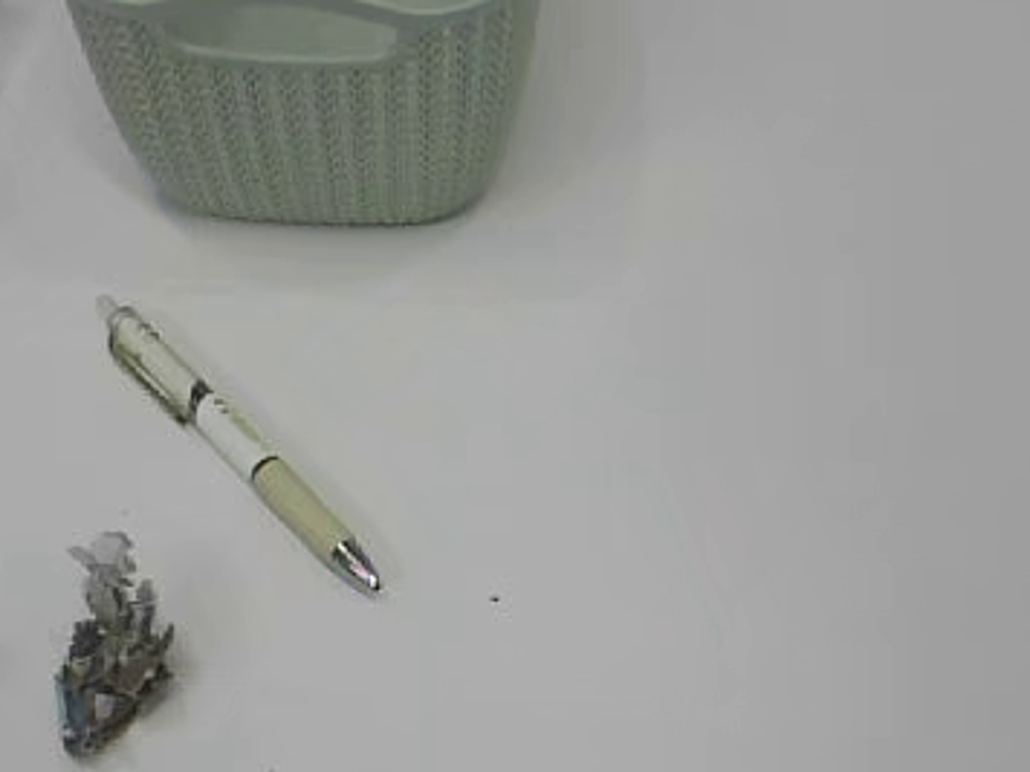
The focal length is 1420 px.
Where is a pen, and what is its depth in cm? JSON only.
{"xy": [140, 351], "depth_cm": 44.0}
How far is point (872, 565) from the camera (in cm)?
40.5
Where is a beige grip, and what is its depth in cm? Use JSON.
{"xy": [282, 490], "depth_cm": 40.8}
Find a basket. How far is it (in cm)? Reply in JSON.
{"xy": [302, 62], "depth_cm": 42.1}
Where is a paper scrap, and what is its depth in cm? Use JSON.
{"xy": [114, 672], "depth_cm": 36.3}
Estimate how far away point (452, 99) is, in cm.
43.9
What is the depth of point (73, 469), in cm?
42.4
